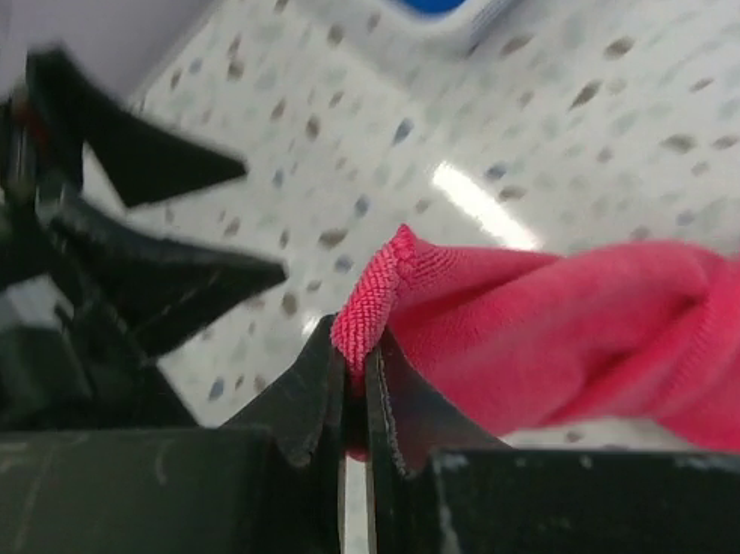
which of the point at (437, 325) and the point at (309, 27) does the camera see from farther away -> the point at (309, 27)
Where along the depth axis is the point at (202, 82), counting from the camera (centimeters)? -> about 58.6 centimeters
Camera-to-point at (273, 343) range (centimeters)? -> about 50.9 centimeters
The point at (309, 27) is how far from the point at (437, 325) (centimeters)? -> about 46.6 centimeters
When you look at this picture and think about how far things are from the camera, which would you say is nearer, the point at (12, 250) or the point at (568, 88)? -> the point at (12, 250)
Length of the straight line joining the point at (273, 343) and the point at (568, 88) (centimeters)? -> about 32.1 centimeters
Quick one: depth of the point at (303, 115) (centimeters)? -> about 54.1 centimeters
